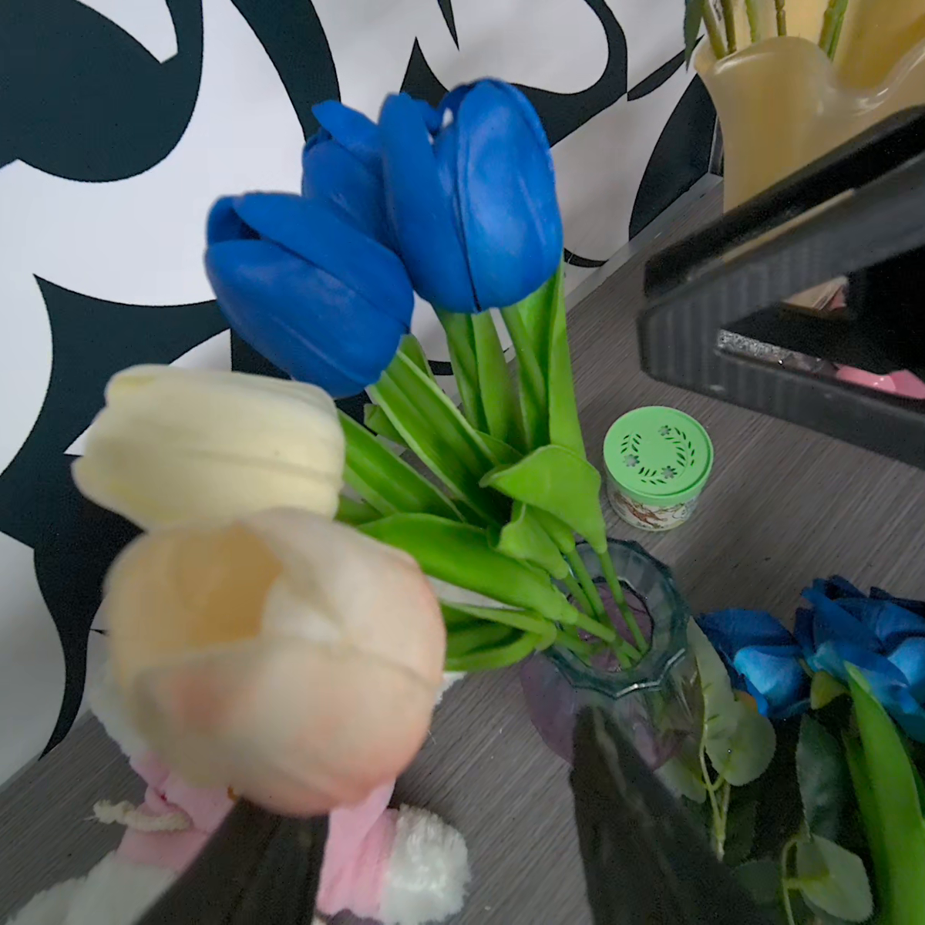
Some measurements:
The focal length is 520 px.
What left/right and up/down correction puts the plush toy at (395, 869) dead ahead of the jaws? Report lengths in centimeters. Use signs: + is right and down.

-2.4, 20.4

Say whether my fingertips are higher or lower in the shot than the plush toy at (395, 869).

higher

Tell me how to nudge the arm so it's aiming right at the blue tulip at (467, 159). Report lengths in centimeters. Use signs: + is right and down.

0.4, -8.9

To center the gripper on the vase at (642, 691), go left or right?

right

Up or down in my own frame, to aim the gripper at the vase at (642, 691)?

down

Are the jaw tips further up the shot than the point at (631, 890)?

yes

